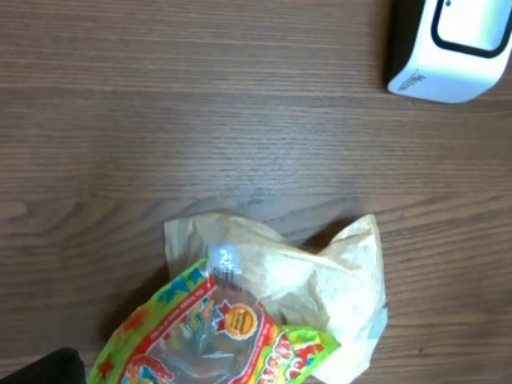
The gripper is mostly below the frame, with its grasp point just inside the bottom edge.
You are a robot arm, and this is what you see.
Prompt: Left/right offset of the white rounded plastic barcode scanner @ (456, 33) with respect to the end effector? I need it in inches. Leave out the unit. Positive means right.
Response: 5.1

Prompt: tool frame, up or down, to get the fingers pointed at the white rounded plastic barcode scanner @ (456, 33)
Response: up

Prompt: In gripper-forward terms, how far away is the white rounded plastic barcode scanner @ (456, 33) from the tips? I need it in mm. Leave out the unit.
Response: 293

